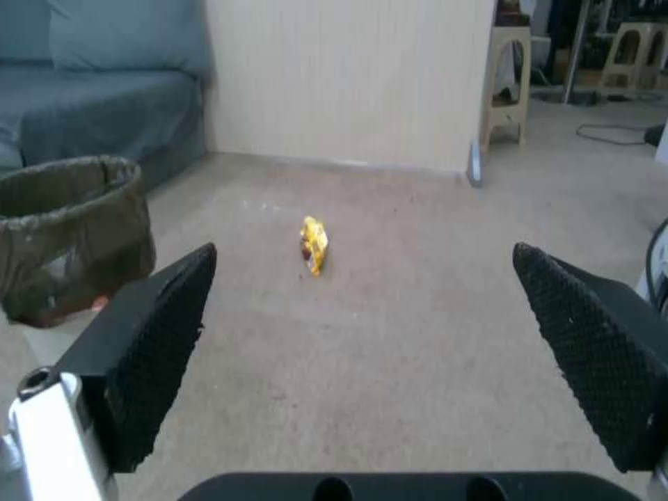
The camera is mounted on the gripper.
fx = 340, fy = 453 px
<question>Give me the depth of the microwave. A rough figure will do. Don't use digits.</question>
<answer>microwave not found</answer>
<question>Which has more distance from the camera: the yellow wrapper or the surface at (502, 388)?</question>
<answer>the yellow wrapper</answer>
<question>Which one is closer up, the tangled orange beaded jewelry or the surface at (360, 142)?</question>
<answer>not in the image</answer>
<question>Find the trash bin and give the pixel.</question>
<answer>(67, 236)</answer>
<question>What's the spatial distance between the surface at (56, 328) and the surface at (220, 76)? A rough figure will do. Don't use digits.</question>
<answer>one thousand two hundred thirty-nine millimetres</answer>
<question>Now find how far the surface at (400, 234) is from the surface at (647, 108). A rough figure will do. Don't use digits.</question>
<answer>two thousand six hundred ninety-eight millimetres</answer>
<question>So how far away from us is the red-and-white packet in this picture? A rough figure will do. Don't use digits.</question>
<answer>not found</answer>
